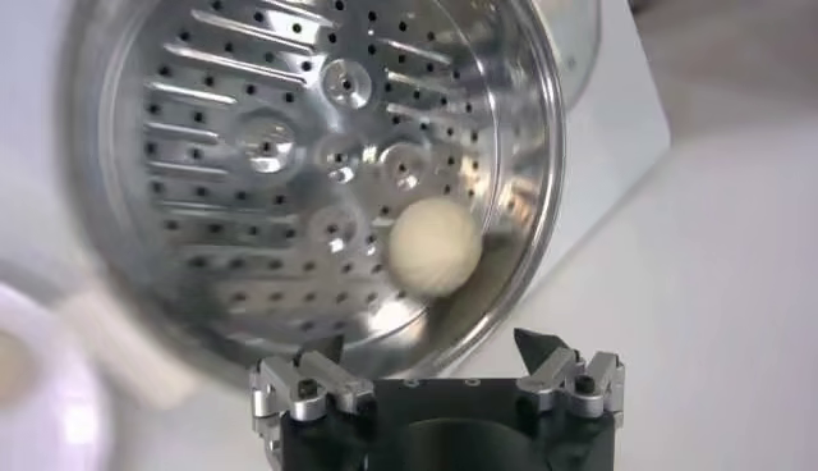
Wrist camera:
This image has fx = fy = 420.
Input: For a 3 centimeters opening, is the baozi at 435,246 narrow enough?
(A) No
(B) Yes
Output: (A)
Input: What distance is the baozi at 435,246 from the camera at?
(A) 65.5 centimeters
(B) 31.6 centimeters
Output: (B)
